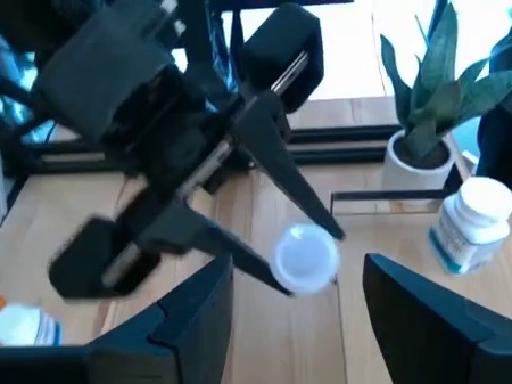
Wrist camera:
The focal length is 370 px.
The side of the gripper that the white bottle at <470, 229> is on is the right.
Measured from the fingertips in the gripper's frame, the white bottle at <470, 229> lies 14.6 cm to the right, 6.2 cm down and 16.8 cm forward.
